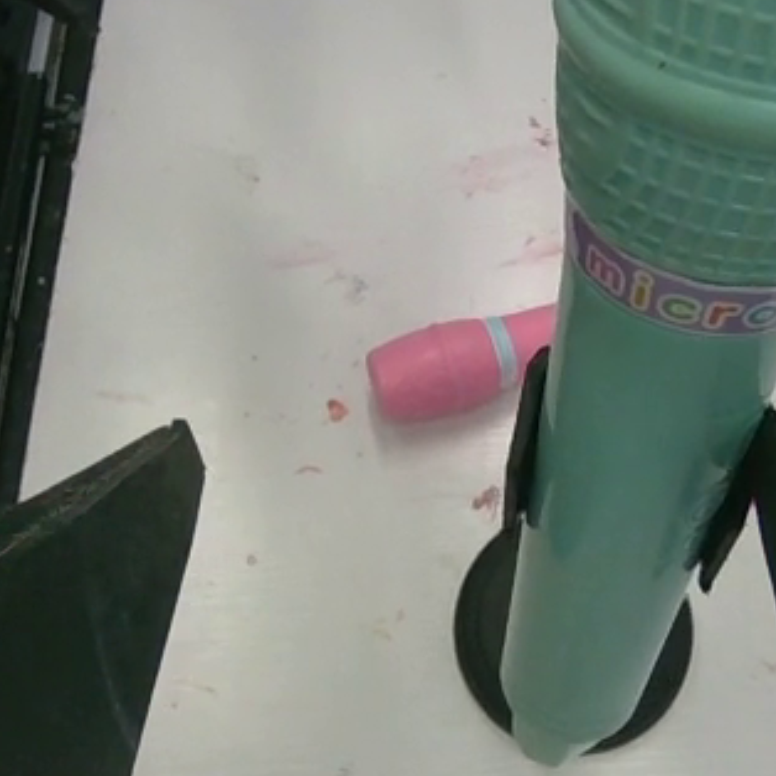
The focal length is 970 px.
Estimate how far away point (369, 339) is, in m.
0.53
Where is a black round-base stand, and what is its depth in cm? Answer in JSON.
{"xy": [488, 586], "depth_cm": 44.9}
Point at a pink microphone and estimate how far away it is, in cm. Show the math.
Location: (448, 366)
Endpoints: (457, 321), (477, 403)
Apparent span = sqrt((477 - 457)**2 + (403 - 321)**2) = 84 px
Physical span ~ 4.2 cm
Depth = focal length * physical span / apparent span = 970 * 4.2 / 84 = 48.5 cm
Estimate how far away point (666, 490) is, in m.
0.14
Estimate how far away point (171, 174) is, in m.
0.58
